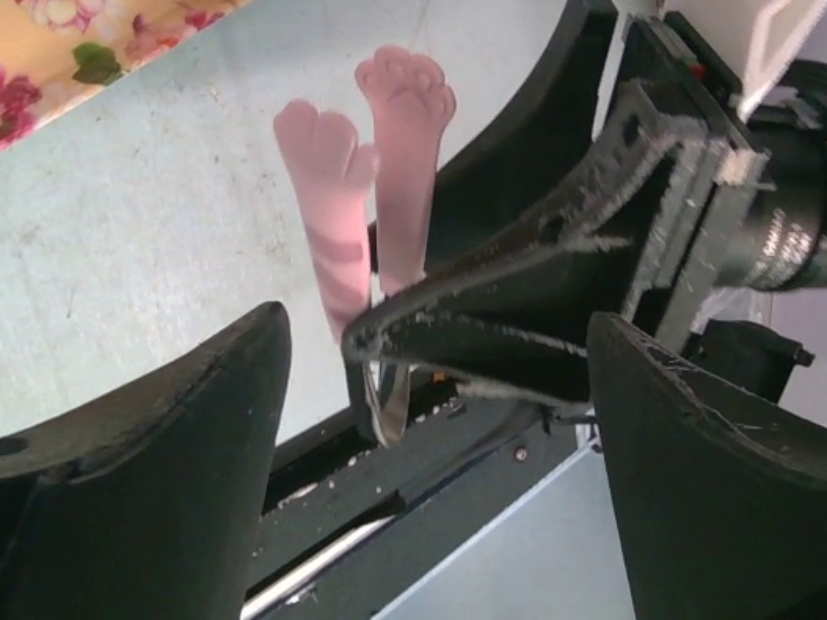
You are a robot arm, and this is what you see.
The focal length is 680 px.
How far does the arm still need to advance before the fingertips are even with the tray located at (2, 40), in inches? 5.2in
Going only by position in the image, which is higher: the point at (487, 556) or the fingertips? the fingertips
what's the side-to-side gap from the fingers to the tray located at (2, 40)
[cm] left by 15.8cm
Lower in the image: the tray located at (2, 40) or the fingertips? the fingertips
